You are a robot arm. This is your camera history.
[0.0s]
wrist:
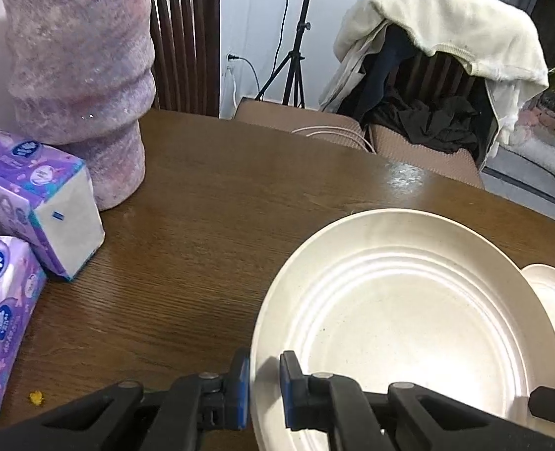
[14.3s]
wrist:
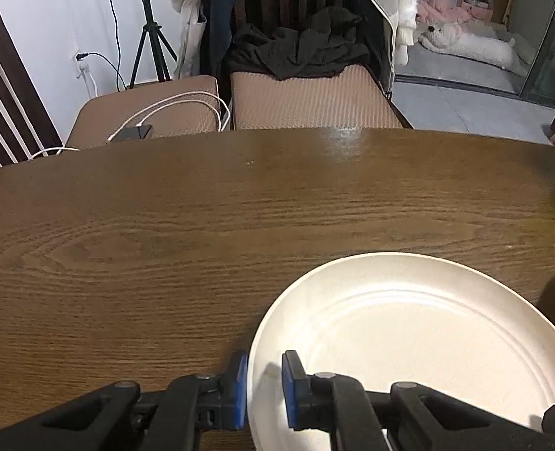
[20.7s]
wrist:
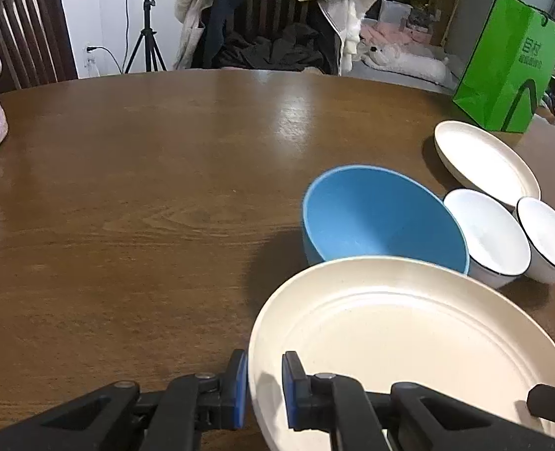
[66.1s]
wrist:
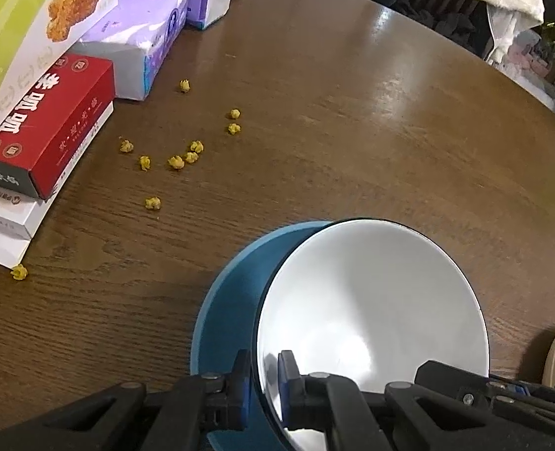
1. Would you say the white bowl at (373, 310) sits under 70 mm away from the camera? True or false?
false
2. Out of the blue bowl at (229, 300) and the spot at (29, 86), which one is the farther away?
spot at (29, 86)
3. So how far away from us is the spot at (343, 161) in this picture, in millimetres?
344
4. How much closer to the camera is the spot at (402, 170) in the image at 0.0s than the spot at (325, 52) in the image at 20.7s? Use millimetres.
836
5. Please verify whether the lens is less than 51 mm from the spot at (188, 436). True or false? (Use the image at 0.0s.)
false
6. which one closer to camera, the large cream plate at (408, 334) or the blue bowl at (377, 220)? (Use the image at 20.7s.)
large cream plate
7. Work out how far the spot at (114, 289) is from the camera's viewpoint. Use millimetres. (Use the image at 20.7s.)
310
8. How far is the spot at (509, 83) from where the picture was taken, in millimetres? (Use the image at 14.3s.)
2088
